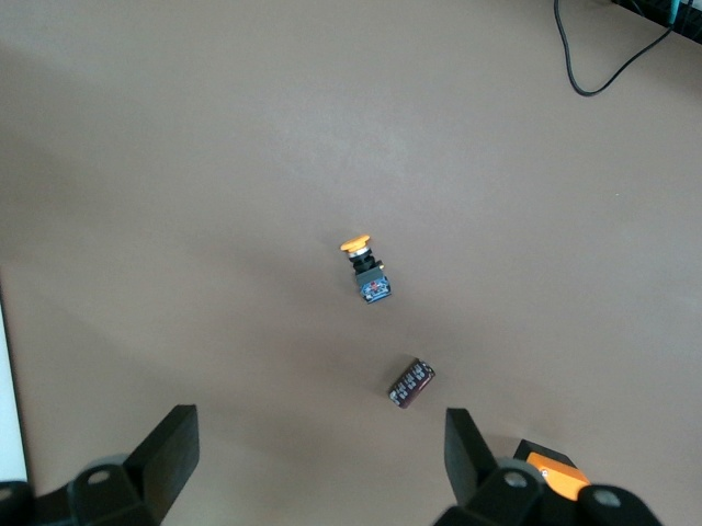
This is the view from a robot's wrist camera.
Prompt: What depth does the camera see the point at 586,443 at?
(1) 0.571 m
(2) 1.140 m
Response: 1

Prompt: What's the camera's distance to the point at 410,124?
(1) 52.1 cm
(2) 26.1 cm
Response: 1

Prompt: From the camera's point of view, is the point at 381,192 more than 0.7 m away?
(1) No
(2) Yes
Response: 1

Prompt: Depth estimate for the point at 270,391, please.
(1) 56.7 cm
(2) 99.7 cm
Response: 1

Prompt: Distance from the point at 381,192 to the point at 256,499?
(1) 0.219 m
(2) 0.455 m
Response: 2

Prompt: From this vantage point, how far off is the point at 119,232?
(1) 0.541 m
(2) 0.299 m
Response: 1

